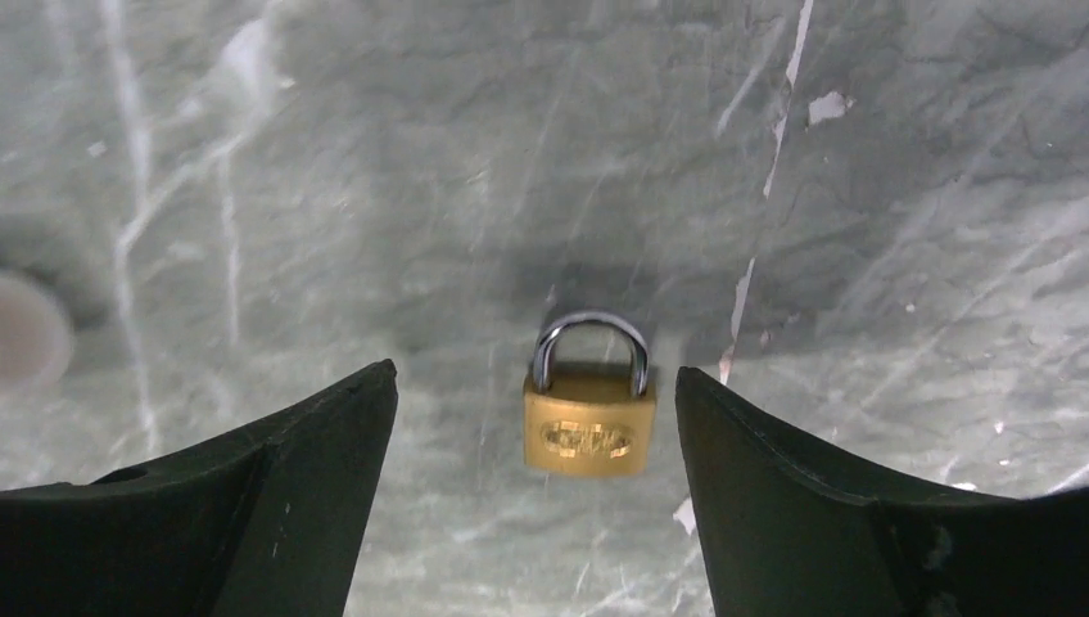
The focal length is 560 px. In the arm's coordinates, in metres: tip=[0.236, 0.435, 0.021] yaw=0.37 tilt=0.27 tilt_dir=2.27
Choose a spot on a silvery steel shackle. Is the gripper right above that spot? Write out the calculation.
Silvery steel shackle: pixel (583, 318)
Spot straight below the gripper: (536, 358)
Gap right in the picture ≈ 0.013 m
Gap up in the picture ≈ 0.013 m
Picture right, in the arm's axes = (cos(yaw), sin(yaw)) = (cos(0.37), sin(0.37)) = (0.932, 0.362)
Picture up, in the arm's axes = (-sin(yaw), cos(yaw)) = (-0.362, 0.932)
Move = gap right × picture right + gap up × picture up = 0.013 × (0.932, 0.362) + 0.013 × (-0.362, 0.932) = (0.007, 0.017) m
Goal = tip + move = (0.236, 0.435) + (0.007, 0.017) = (0.243, 0.452) m
Length of the move = √(0.007² + 0.017²) = 0.018 m
Lined up (within 0.02 m)? 0.018 < 0.02, so yes
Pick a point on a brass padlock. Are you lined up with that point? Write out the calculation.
Brass padlock: pixel (587, 408)
Spot straight below the gripper: (536, 358)
Gap right in the picture ≈ 0.015 m
Gap up in the picture ≈ -0.009 m
Picture right, in the arm's axes = (cos(yaw), sin(yaw)) = (cos(0.37), sin(0.37)) = (0.932, 0.362)
Picture up, in the arm's axes = (-sin(yaw), cos(yaw)) = (-0.362, 0.932)
Move = gap right × picture right + gap up × picture up = 0.015 × (0.932, 0.362) + (-0.009) × (-0.362, 0.932) = (0.017, -0.003) m
Goal = tip + move = (0.236, 0.435) + (0.017, -0.003) = (0.253, 0.432) m
Length of the move = √(0.017² + (-0.003)²) = 0.017 m
Lined up (within 0.02 m)? 0.017 < 0.02, so yes
